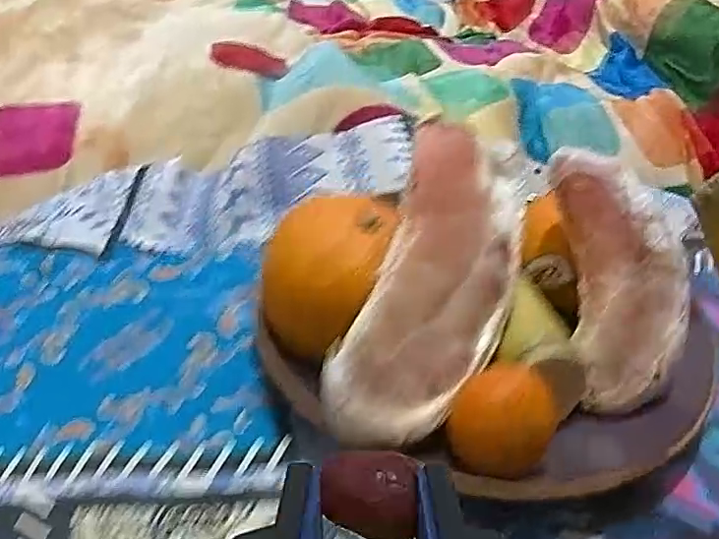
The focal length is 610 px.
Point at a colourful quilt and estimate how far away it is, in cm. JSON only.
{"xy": [50, 83], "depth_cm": 48.0}
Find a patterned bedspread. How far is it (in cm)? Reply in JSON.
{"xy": [50, 434], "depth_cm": 19.9}
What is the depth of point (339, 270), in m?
0.197
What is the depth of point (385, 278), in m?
0.180
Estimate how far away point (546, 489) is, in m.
0.172
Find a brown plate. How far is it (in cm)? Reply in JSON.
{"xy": [596, 451], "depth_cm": 19.6}
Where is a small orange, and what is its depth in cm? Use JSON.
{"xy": [504, 411], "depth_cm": 17.4}
